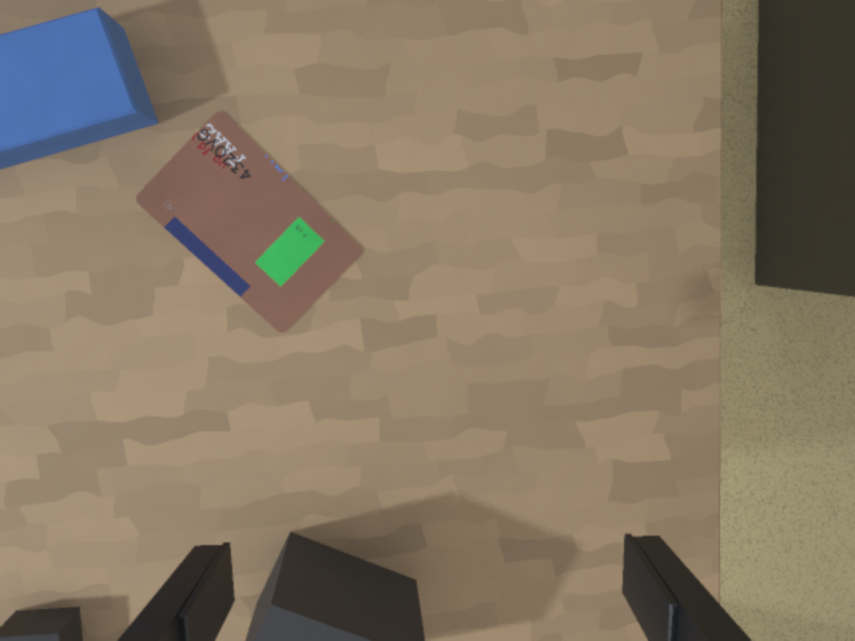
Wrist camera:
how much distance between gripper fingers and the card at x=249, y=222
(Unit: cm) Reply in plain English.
Close to 17.1cm.
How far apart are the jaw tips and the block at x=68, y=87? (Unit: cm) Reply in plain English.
My estimate: 21.6cm.
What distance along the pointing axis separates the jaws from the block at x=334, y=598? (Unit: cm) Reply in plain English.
About 8.7cm along the axis.
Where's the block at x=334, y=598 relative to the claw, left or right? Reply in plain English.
Left for the block at x=334, y=598.
